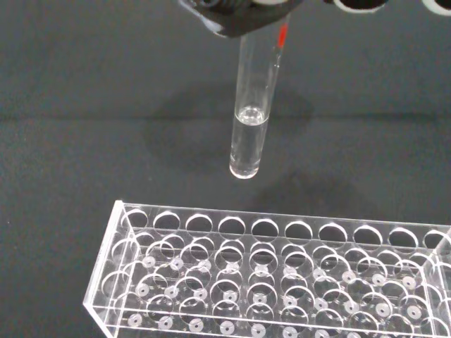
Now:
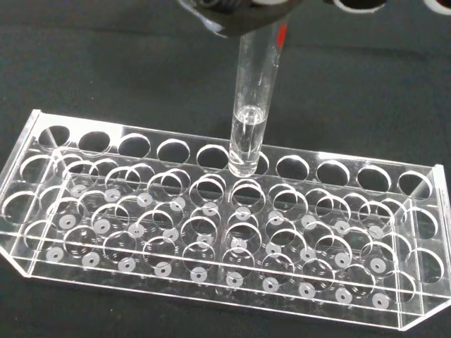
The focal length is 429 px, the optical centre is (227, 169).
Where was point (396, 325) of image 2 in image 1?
out of view
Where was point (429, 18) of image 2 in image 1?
[434, 81]
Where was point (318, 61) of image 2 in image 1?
[339, 129]
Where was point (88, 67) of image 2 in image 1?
[143, 151]
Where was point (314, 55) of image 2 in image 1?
[335, 124]
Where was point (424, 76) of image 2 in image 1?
[436, 135]
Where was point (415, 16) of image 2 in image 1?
[421, 80]
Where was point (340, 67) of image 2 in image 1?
[359, 133]
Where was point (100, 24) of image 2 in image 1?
[149, 112]
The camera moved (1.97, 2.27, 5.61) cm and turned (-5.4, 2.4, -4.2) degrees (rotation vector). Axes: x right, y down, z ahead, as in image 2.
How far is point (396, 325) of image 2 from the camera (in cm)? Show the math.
In image 1: out of view, so can't triangulate
Estimated depth ≈ 27.4 cm
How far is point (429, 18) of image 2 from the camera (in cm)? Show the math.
In image 1: (434, 81)
Lens distortion: small
Without the rotation = (434, 81) rotated by (5.4, -2.4, 4.2) degrees = (424, 55)
Shift in y = 55 - 18 = 37 px
Pixels from centre = 55 - 169 = -114 px
Depth = (focal length * move down - pixels from centre * move ahead) / shift = (429 * 2.27 - (-114) * 5.61) / 37 = (973.83 - (-639.54)) / 37 = 1613.37 / 37 = 43.6 cm
